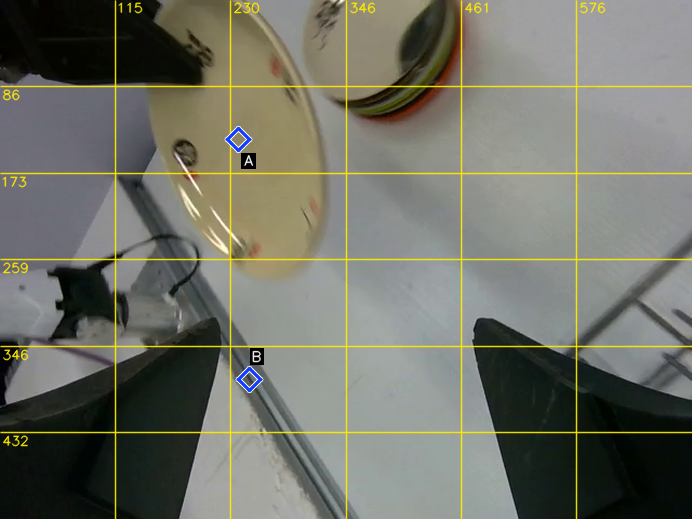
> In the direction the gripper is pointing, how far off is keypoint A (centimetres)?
About 14.0 centimeters, forward only.
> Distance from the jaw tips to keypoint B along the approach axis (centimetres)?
16.4 centimeters more.
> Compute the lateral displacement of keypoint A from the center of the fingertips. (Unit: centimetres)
Something like 6.3 centimeters left.
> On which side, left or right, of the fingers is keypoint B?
Left, no doubt.
